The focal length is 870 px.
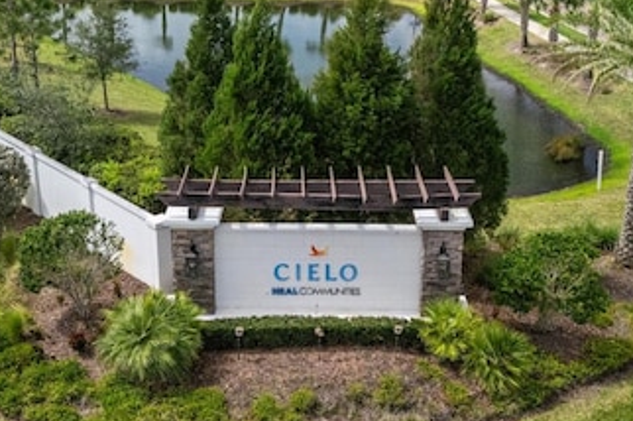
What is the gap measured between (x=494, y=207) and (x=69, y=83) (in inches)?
704

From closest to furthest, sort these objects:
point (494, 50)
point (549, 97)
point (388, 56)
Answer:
point (388, 56)
point (549, 97)
point (494, 50)

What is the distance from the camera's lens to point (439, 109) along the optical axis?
14.8m

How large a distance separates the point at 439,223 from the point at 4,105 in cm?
1446

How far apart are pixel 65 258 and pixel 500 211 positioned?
7.53 metres

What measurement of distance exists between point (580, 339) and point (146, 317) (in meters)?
6.49

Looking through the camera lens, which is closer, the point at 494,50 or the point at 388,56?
the point at 388,56

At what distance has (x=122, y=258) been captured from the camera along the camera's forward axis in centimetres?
1496

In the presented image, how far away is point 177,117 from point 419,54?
473cm

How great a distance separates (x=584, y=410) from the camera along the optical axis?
11.8 meters

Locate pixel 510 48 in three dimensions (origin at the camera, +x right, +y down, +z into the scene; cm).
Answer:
(894, -750, 3977)

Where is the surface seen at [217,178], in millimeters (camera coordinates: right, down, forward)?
(-1561, -516, 13667)

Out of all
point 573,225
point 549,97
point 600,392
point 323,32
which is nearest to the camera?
point 600,392

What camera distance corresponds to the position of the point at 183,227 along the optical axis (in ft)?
42.1

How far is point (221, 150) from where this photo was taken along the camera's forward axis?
14.4 meters

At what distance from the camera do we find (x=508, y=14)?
45.3m

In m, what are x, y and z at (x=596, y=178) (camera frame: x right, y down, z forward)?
(8.02, -0.94, 24.84)

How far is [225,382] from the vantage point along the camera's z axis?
12.0 meters

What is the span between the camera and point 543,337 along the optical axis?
43.6 ft

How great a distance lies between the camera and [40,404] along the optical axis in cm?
1138

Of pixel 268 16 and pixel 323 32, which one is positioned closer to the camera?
pixel 268 16

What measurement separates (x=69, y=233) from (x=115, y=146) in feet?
21.1

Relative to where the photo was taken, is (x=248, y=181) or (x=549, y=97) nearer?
(x=248, y=181)
